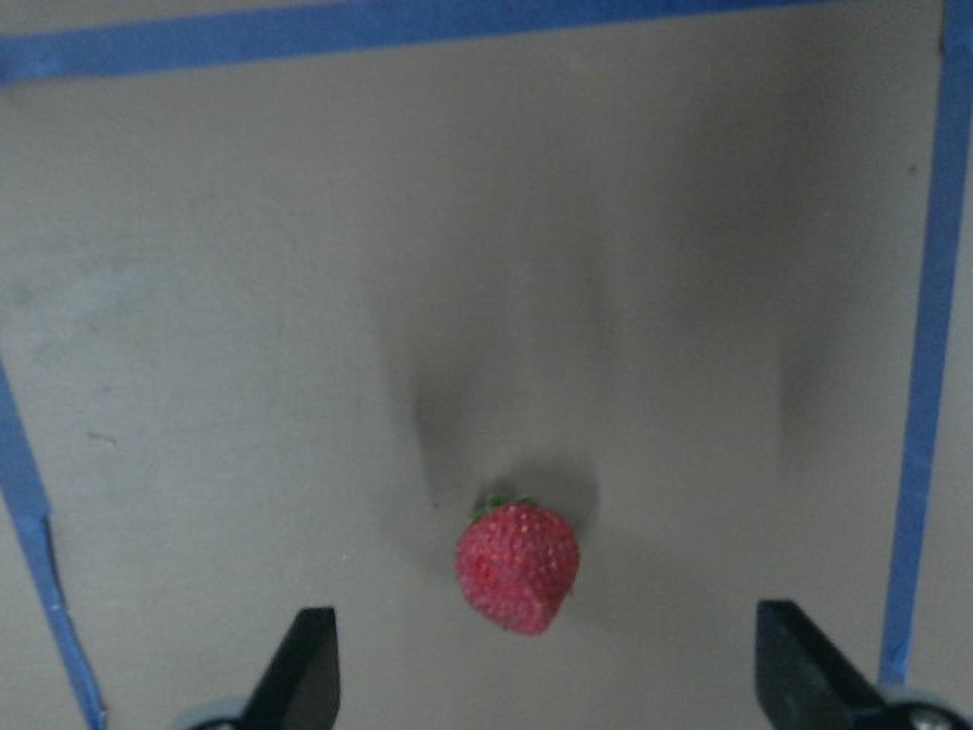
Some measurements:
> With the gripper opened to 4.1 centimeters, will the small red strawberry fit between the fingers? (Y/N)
Y
